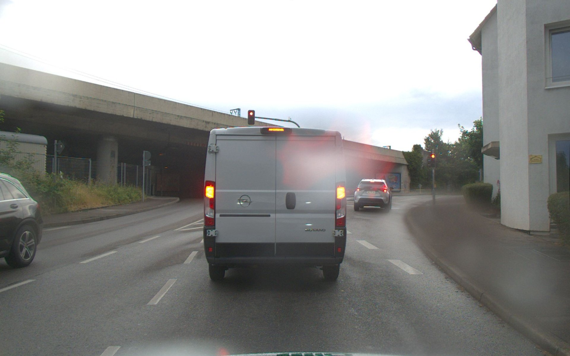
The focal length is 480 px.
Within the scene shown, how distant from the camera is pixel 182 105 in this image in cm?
3832

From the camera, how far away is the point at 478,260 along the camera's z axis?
345 inches

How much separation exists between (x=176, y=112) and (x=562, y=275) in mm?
33669

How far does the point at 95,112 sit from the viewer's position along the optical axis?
33.3 meters

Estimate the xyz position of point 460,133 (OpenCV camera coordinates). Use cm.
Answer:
(1201, -280, 3361)

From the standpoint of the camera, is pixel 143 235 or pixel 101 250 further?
pixel 143 235

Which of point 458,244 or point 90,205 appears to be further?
point 90,205

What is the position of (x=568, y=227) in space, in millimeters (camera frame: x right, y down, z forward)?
(5861, 1046, 10082)

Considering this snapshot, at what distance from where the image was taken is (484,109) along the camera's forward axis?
26.7 m

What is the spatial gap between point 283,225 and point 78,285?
10.5 feet

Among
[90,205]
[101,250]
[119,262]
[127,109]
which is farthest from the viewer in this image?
[127,109]

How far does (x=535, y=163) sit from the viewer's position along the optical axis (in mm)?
12430

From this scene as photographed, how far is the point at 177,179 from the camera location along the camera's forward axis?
73.2 meters

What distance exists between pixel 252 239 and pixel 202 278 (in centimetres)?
83

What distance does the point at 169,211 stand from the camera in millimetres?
23439

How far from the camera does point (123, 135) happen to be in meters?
37.0

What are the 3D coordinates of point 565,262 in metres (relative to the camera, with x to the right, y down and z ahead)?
(4.62, 1.40, 8.02)

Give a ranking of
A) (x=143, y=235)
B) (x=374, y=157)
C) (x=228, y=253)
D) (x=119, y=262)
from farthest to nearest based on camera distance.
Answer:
(x=374, y=157), (x=143, y=235), (x=119, y=262), (x=228, y=253)

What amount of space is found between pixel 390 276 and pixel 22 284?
5.59 meters

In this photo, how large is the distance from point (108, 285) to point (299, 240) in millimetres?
2872

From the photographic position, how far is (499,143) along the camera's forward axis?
16516 mm

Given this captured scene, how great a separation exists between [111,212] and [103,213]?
351 mm

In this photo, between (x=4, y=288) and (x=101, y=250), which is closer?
(x=4, y=288)
